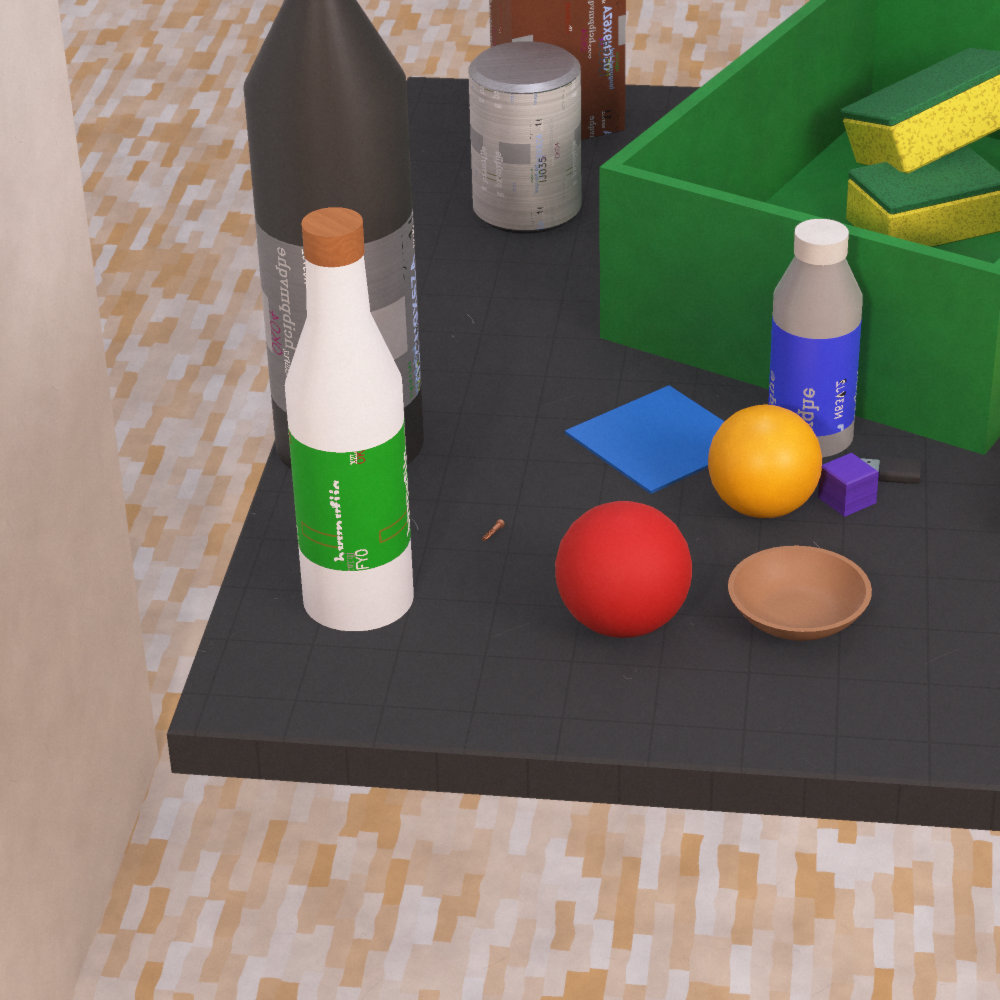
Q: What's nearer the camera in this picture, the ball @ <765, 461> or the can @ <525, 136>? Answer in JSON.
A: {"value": "ball"}
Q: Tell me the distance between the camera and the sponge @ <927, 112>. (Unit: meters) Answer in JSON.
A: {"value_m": 1.66}
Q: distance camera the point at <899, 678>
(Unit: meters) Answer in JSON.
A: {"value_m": 1.30}
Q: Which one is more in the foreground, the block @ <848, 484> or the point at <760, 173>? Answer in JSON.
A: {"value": "block @ <848, 484>"}
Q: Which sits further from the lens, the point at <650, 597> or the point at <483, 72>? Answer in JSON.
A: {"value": "point at <483, 72>"}
